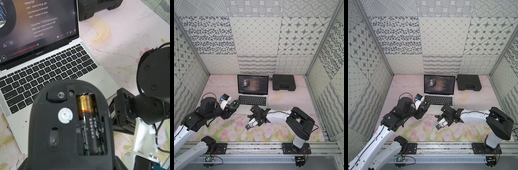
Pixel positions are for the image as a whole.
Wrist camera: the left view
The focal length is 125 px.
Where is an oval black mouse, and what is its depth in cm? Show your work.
Location: (69, 129)
Endpoints: (28, 143), (113, 143)
Size in the image = 113 - 28 = 85 px
Physical size ≈ 5.6 cm
Distance from the camera = focal length · physical size / size in the image = 125 · 5.6 / 85 = 8.2 cm
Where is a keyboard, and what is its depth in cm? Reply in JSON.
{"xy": [49, 71], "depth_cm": 36.1}
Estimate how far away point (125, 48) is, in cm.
46.1
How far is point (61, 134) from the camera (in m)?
0.081
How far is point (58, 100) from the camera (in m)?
0.090
